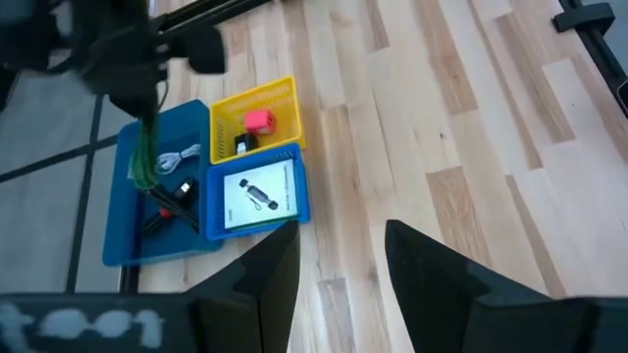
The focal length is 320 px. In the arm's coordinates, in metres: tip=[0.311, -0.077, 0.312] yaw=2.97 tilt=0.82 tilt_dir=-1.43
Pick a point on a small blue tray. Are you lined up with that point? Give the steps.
Small blue tray: pixel (267, 157)
Where the gripper would land, going straight down: (408, 296)
Error right in the image ≈ -0.177 m
Error up in the image ≈ 0.194 m
Image right, in the arm's axes = (cos(yaw), sin(yaw)) = (cos(2.97), sin(2.97)) = (-0.985, 0.171)
Image up, in the arm's axes = (-sin(yaw), cos(yaw)) = (-0.171, -0.985)
Move = error right * image right + error up * image up = -0.177 * (-0.985, 0.171) + 0.194 * (-0.171, -0.985) = (0.141, -0.221) m
Target = tip + move = (0.311, -0.077) + (0.141, -0.221) = (0.452, -0.298) m
Distance to move = sqrt(0.141^2 + (-0.221)^2) = 0.262 m
Lined up (within 0.02 m)? 0.262 >= 0.02, so no
